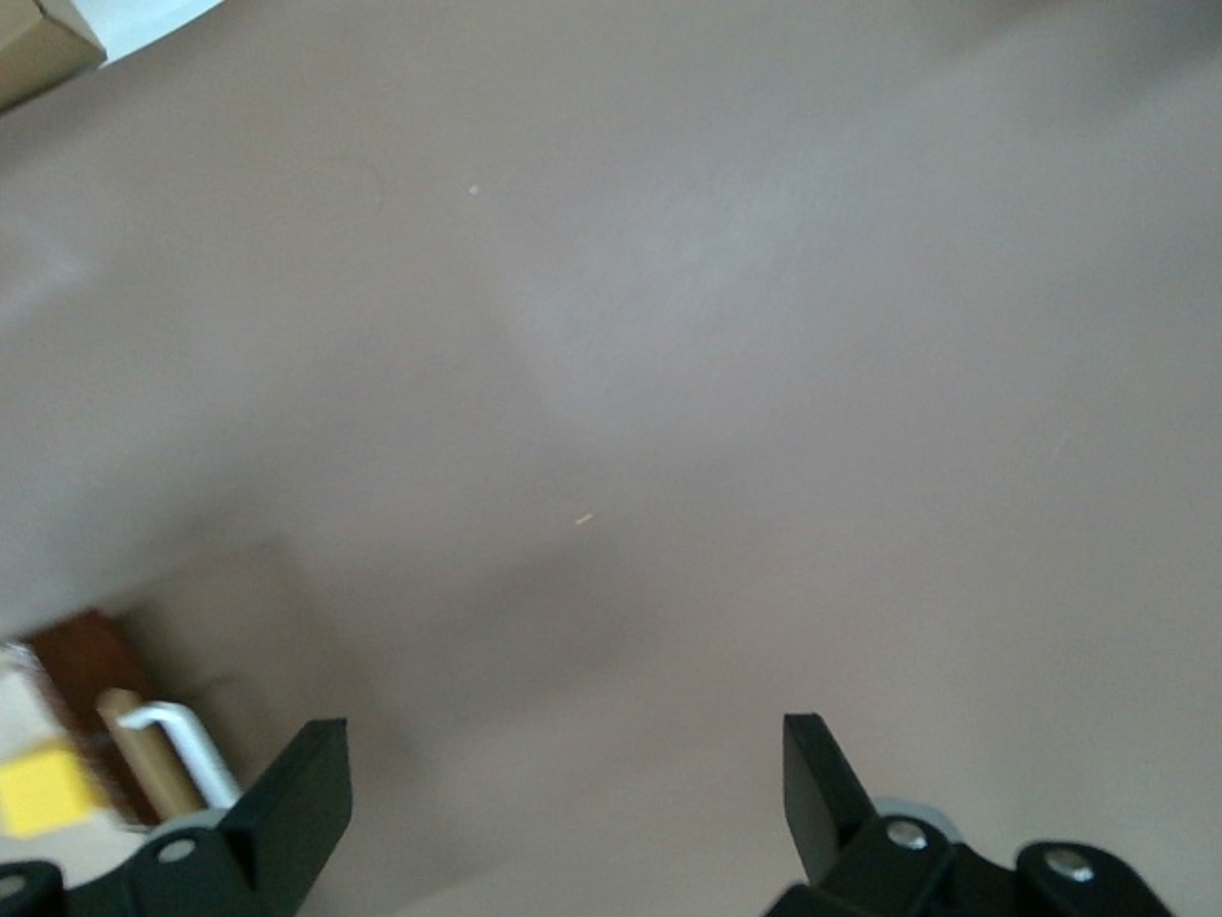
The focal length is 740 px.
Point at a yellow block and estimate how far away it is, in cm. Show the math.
Pixel: (48, 793)
Edge pixels: (31, 751), (57, 829)
Size in the image = sqrt((57 - 31)^2 + (829 - 751)^2) = 82 px
Actual size: about 5.6 cm
Distance from the camera = focal length * actual size / size in the image = 740 * 5.6 / 82 = 50.5 cm
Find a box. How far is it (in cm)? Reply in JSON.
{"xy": [48, 42], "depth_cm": 53.7}
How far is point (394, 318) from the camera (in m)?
0.593
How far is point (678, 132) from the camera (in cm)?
56.8
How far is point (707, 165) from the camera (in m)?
0.571
